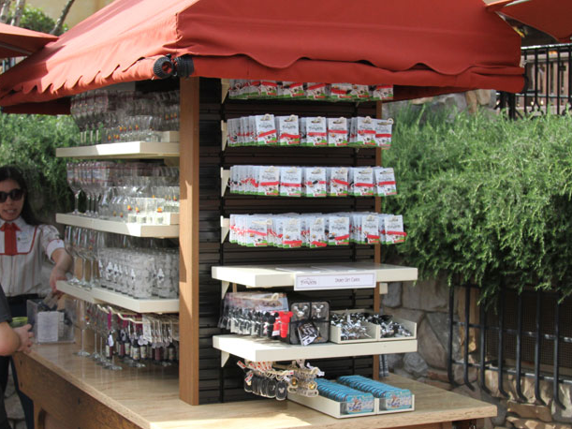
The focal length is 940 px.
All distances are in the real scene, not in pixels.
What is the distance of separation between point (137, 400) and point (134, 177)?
43.4 inches

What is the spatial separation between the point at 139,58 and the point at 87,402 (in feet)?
5.74

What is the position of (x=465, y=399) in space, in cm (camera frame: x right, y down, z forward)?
(77, 79, 399)

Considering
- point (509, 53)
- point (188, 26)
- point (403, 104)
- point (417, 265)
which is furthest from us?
point (403, 104)

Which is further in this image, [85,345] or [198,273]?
[85,345]

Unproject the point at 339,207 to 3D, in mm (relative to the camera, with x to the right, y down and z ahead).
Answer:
(237, -31, 4178)

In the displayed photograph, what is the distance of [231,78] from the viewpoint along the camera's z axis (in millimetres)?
3483

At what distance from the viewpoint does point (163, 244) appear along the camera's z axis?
4522 mm

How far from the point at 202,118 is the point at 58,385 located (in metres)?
1.76

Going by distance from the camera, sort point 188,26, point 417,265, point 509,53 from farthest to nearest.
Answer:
1. point 417,265
2. point 509,53
3. point 188,26

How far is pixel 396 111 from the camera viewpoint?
8.48 meters

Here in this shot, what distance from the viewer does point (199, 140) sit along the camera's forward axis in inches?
153

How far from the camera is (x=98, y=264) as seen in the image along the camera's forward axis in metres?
4.81

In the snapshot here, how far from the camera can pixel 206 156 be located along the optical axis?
12.8 feet

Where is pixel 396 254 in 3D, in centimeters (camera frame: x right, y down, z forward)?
(78, 28, 659)

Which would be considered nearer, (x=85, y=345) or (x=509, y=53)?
(x=509, y=53)

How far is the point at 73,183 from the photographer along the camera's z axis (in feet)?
17.2

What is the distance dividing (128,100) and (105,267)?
2.69 feet

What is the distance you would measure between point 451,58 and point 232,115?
0.93m

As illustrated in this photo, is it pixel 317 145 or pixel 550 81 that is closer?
pixel 317 145

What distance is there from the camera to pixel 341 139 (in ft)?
12.7

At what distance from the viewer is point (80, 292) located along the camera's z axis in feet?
15.8

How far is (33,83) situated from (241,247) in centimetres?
150
